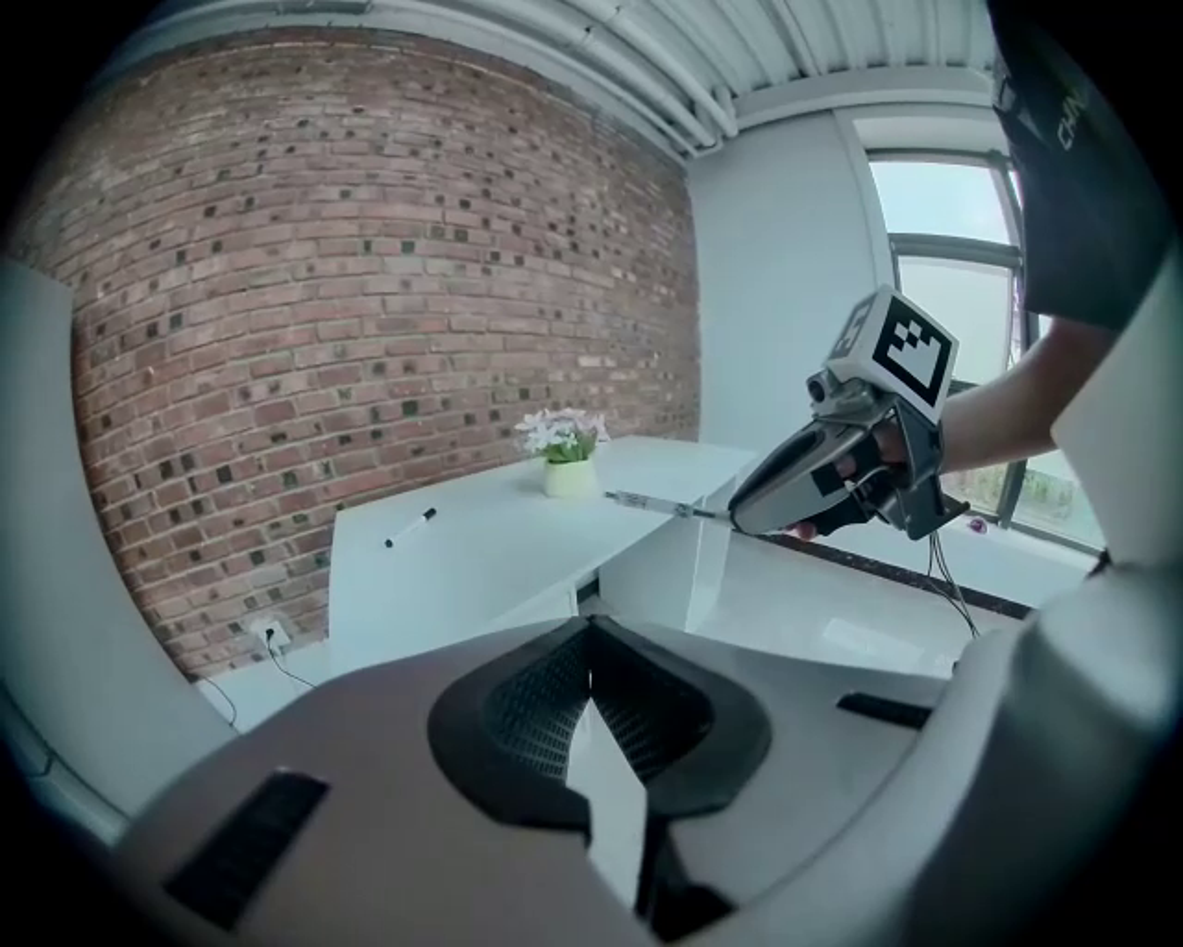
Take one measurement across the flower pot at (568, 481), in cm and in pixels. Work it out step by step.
True size ≈ 12.8 cm
Edges: (543, 482), (596, 477)
Size in pixels = √((596 − 543)² + (482 − 477)²) = 53 px
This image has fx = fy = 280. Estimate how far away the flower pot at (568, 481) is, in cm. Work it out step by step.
Depth = focal length × true size ÷ size in pixels = 280 × 12.8 ÷ 53 = 67.6 cm
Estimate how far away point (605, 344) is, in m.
1.205
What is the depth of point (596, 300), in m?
1.118
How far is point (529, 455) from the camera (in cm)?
105.8
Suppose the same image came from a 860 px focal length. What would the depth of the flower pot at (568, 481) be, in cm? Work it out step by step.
Depth = focal length × true size ÷ size in pixels = 860 × 12.8 ÷ 53 = 207.7 cm
